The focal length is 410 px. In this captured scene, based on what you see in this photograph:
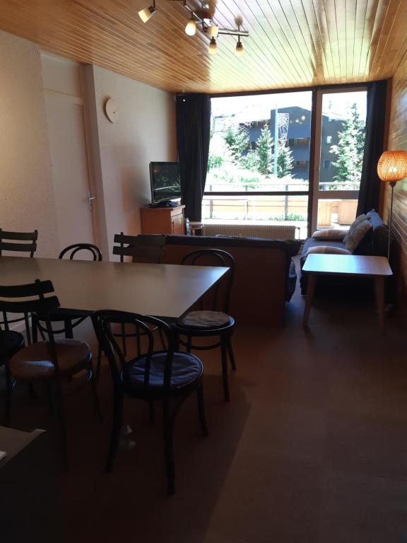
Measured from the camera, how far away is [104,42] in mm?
3895

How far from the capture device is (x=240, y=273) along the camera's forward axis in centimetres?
369

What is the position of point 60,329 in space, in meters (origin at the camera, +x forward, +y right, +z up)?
(3.68, -1.28, -0.51)

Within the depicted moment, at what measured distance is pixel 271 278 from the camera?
11.9 ft

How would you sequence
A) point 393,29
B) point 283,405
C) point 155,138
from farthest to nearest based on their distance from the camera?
point 155,138, point 393,29, point 283,405

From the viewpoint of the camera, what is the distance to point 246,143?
279 inches

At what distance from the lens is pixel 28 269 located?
2.68m

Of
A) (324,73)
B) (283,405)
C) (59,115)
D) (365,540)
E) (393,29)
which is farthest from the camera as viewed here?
(324,73)

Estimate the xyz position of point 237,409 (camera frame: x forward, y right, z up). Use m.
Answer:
(2.43, 0.20, -0.81)

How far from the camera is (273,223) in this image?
7148 mm

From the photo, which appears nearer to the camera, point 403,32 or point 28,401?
point 28,401

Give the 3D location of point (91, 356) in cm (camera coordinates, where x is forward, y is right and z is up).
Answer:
(216, -59, -45)

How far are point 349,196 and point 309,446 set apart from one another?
5252 mm

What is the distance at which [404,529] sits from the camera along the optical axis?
1607 mm

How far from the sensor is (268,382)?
8.95ft

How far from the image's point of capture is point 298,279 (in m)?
5.41

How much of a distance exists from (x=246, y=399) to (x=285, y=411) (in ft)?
0.84

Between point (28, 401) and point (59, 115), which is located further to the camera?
point (59, 115)

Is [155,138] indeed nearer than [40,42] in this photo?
No

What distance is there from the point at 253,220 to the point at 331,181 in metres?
1.46

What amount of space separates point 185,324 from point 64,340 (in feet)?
2.24

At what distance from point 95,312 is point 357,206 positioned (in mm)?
5659

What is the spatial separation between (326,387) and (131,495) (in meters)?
1.40
